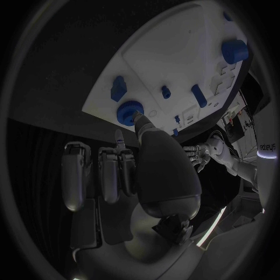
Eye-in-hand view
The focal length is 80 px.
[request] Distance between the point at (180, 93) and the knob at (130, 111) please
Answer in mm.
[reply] Around 104 mm, point to point.
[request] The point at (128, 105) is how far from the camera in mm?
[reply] Roughly 141 mm.
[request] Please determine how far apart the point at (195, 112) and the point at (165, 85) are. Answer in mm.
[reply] Around 191 mm.
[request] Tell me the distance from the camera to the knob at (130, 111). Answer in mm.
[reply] About 151 mm.
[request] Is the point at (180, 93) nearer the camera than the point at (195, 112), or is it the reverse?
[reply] The point at (180, 93) is in front.
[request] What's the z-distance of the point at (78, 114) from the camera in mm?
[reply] That's 138 mm.
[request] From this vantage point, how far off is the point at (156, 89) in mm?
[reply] Its depth is about 118 mm.
